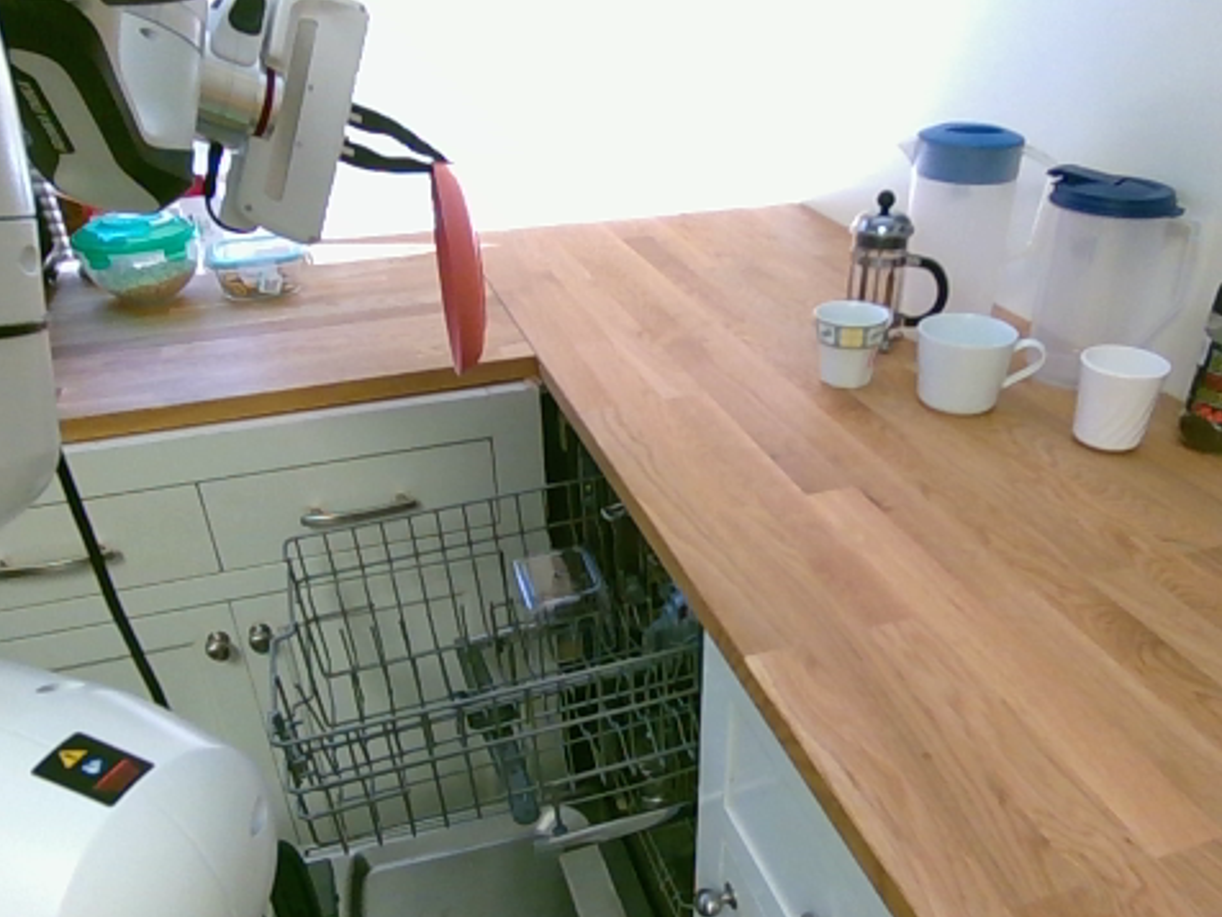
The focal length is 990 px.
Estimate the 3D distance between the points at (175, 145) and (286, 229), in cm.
18.0
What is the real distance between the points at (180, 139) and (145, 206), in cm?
5.1
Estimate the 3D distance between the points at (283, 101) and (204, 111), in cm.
7.1
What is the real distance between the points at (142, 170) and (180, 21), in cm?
10.6
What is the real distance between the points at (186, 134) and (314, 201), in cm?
17.6
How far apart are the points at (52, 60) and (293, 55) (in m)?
0.317
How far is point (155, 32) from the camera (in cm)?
63.8
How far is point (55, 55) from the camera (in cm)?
50.5
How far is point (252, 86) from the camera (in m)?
0.761
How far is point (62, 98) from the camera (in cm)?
54.5
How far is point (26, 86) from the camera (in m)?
0.532
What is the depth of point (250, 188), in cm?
81.1
